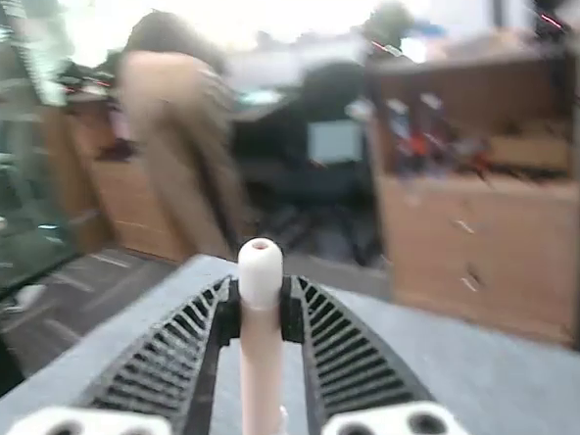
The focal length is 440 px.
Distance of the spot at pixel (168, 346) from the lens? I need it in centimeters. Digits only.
9.5

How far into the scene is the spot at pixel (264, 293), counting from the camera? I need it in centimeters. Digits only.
12.7

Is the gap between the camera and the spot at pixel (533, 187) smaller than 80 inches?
Yes.

